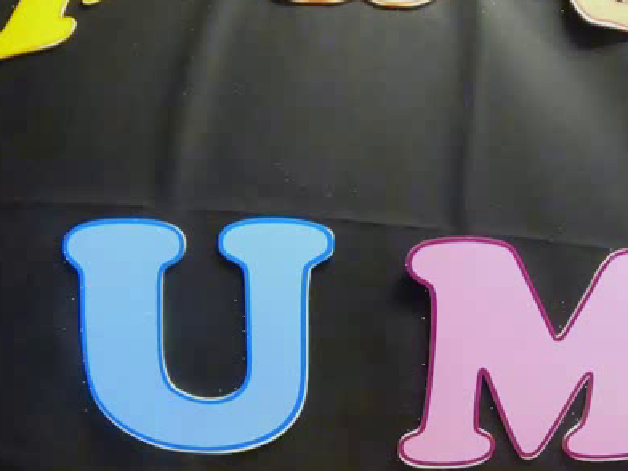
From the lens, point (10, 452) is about 566 mm away.
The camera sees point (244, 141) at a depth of 590 mm.
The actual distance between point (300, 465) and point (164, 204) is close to 384 mm.
